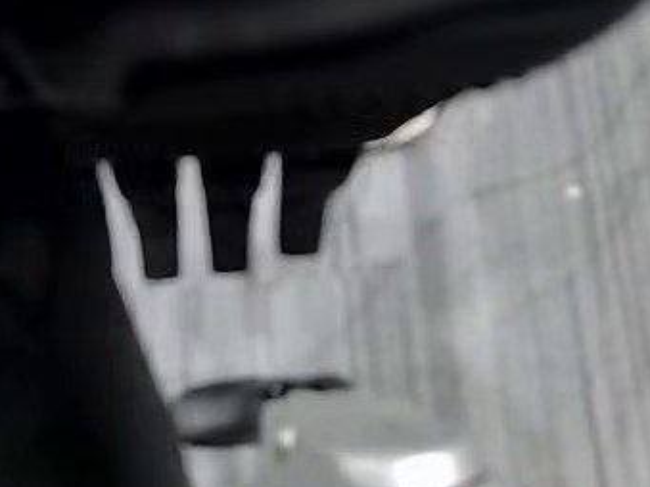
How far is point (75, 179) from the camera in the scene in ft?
0.272

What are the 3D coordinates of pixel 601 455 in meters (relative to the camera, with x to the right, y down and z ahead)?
(0.275, 0.216, 0.645)

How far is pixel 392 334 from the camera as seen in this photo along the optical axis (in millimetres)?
644

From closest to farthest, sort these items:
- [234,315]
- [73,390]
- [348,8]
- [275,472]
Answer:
1. [348,8]
2. [73,390]
3. [275,472]
4. [234,315]

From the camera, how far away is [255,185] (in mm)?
114

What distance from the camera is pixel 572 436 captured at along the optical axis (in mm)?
645

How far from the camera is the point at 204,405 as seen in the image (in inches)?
21.28

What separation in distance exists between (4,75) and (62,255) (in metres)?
0.031

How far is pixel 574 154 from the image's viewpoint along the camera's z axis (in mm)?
696

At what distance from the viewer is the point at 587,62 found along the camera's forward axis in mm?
713

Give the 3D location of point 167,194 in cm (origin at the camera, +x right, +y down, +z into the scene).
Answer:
(-3.3, -1.0, 11.8)

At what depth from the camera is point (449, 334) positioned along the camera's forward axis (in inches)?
25.61

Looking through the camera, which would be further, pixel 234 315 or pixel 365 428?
pixel 234 315

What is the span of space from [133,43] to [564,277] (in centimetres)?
67.3

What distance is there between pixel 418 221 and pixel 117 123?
2.000 ft

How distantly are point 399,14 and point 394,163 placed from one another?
61.7 cm

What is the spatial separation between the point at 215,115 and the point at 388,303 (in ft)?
1.929

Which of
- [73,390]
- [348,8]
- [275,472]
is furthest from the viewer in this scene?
[275,472]

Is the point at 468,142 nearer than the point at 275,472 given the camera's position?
No

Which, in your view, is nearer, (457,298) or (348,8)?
(348,8)

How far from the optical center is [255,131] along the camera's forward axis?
7.7 centimetres

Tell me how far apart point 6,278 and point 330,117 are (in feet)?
0.161

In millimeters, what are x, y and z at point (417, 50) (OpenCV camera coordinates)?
(10, -21, 68)
